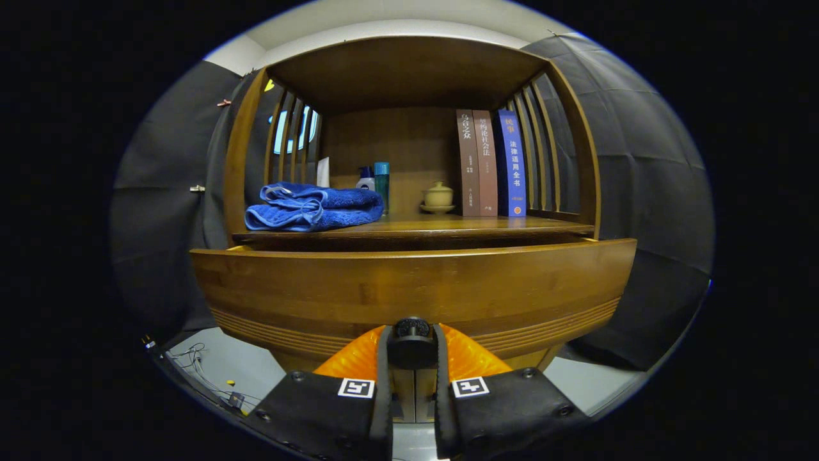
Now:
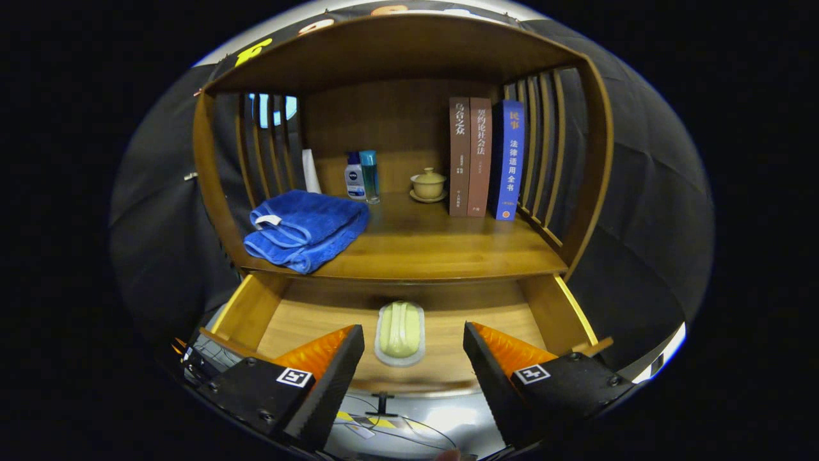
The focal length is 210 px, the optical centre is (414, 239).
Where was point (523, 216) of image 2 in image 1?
[533, 212]
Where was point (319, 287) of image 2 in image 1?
hidden
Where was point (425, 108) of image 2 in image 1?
[433, 133]
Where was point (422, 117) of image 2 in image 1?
[430, 140]
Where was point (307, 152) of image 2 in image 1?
[324, 161]
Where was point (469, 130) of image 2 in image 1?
[474, 135]
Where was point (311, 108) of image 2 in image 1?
[331, 129]
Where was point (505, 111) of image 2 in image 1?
[501, 118]
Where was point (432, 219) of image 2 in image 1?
[446, 217]
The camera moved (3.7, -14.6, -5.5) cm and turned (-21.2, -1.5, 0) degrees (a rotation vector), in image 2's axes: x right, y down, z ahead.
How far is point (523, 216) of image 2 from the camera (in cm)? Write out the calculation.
Match in image 1: (533, 212)
Lens distortion: too large to triangulate
Depth by eye ≈ 39.9 cm
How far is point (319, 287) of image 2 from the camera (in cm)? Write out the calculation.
Match in image 1: hidden, so can't triangulate
Depth by eye ≈ 39.2 cm
